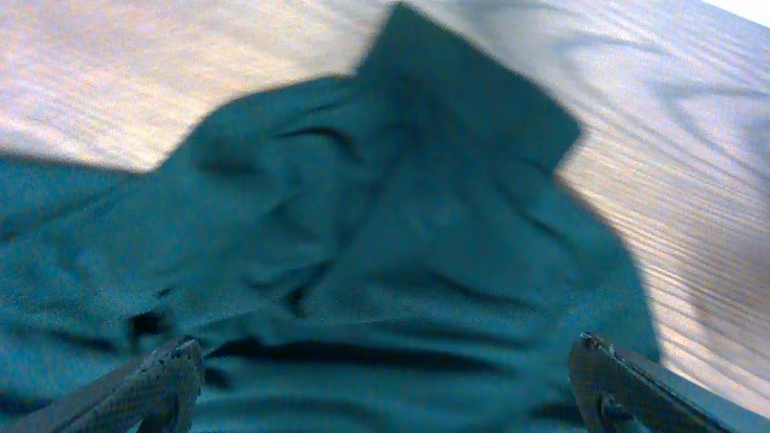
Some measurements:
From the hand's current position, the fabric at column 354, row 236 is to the left.
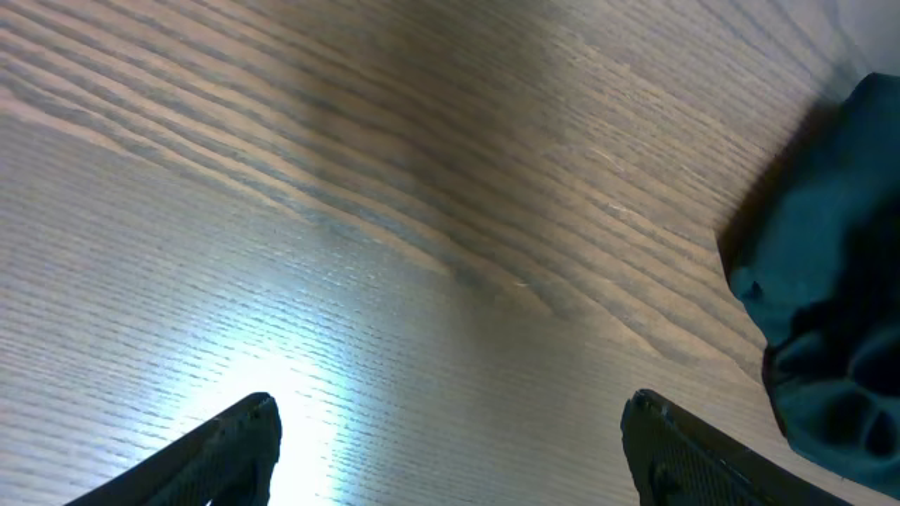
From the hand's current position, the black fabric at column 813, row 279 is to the right.
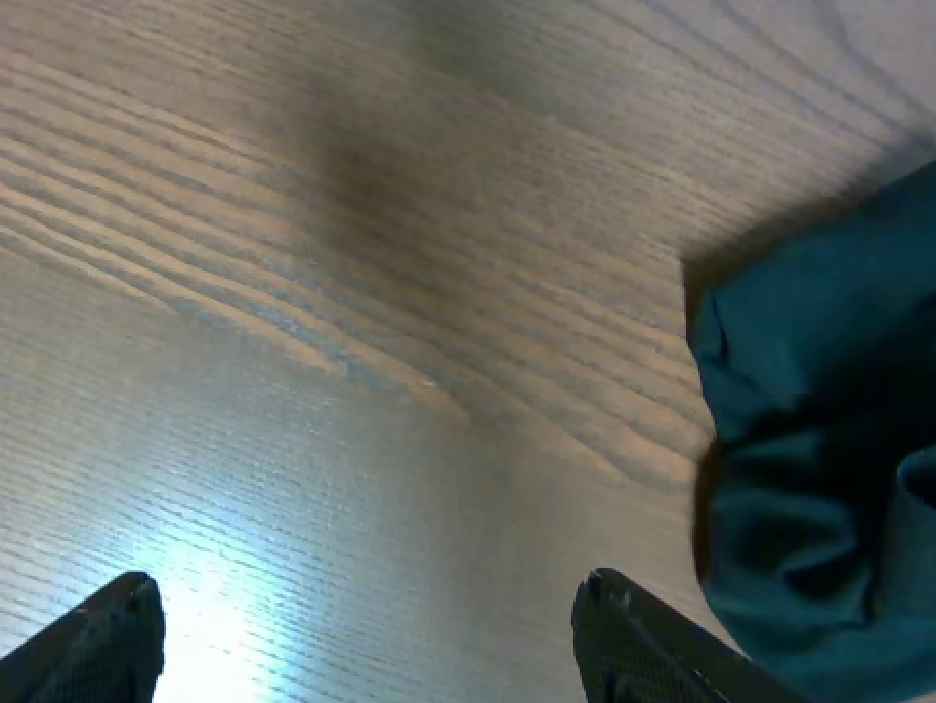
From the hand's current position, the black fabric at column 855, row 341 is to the right.
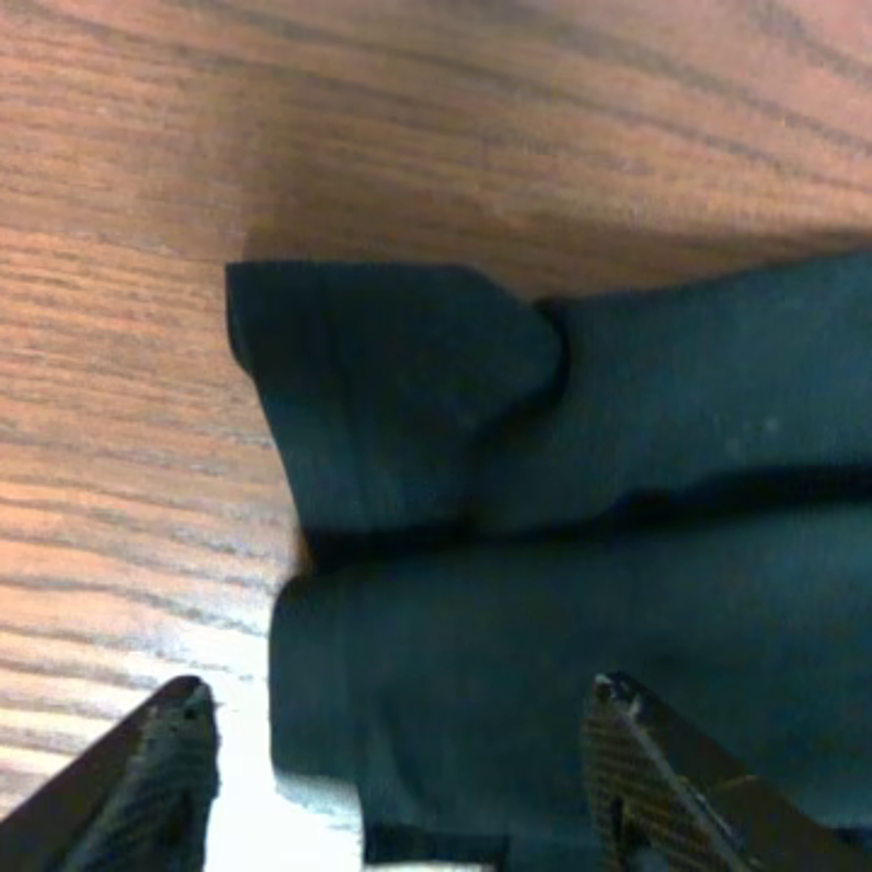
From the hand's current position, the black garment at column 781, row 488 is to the right.
